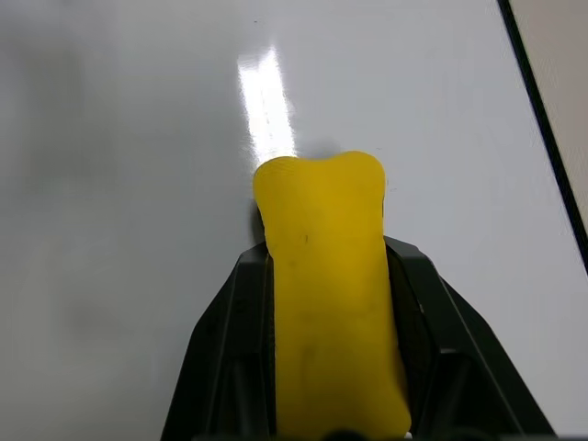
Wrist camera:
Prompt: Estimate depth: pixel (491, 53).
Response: 13.1 cm

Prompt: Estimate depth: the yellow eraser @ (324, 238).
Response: 8.5 cm

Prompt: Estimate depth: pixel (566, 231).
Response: 12.5 cm

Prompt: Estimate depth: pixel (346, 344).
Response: 7.5 cm

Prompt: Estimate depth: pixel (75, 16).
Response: 11.1 cm

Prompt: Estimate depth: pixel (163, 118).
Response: 11.1 cm

